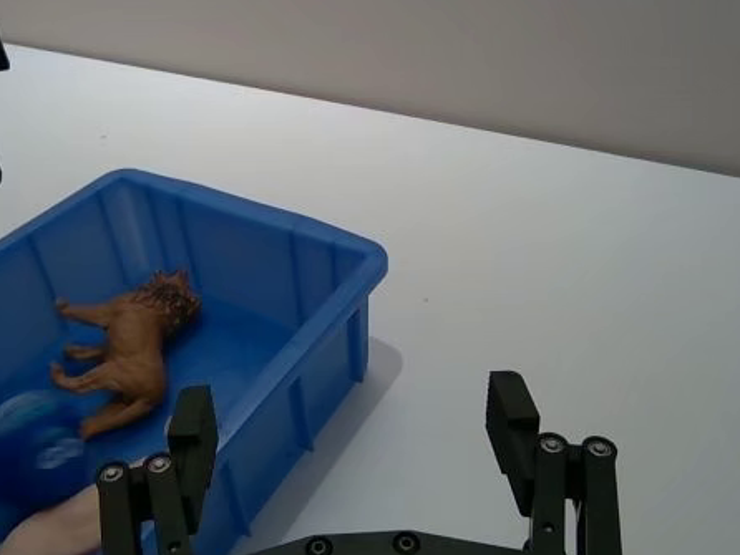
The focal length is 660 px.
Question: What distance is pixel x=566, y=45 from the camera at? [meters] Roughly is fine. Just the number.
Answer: 0.48

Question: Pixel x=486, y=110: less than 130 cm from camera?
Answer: Yep

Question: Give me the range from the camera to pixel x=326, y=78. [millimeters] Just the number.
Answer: 590

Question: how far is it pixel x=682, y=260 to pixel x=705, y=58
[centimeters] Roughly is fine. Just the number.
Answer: 15

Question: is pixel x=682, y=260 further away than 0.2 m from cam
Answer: Yep

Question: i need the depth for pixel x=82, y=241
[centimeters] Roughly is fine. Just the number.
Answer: 35

